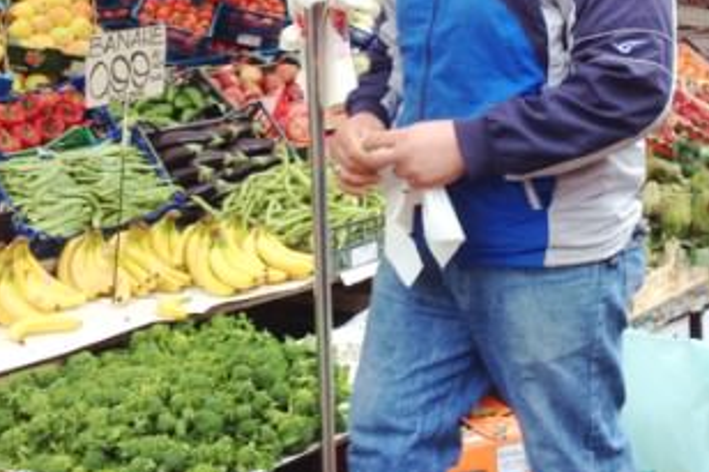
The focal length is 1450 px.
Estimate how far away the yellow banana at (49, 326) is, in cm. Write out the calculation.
Edges: (9, 335), (82, 320)
True size ≈ 20.9 cm
Apparent size = √((82 − 9)² + (335 − 320)²) = 75 px
Distance = focal length × true size / apparent size = 1450 × 20.9 / 75 = 404.1 cm
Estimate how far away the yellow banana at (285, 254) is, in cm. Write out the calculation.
Edges: (249, 233), (313, 269)
True size ≈ 23.5 cm
Apparent size = √((313 − 249)² + (269 − 233)²) = 73 px
Distance = focal length × true size / apparent size = 1450 × 23.5 / 73 = 466.8 cm
